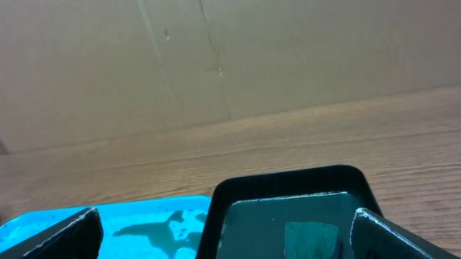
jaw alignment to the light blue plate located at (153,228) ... left by 10 centimeters; down by 22 centimeters
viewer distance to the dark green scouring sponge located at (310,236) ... 26 centimeters
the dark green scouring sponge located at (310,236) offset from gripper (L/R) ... right by 8 centimeters
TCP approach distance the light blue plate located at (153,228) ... 21 centimeters
